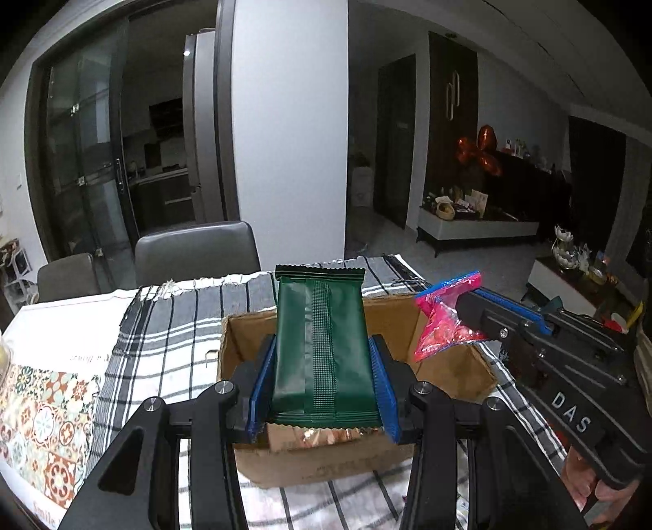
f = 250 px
### Depth of the spot at (x=260, y=280) from the viewer in centimeters? A rough figure will do.
58 cm

### What is the depth value of the spot at (x=302, y=187) in centimeters? A rough figure will do.
127 cm

### the depth at the spot at (x=465, y=413) in centimeters? A rough figure will do.
6 cm

### How far away does the spot at (x=266, y=135) sit from the point where this was shot in centimeters? A rough figure will do.
108 cm

### What is the depth value of the spot at (x=377, y=418) in centimeters? A rough figure will do.
9 cm

### Between the spot at (x=232, y=343) and the spot at (x=469, y=215), what's closest to the camera?
the spot at (x=232, y=343)

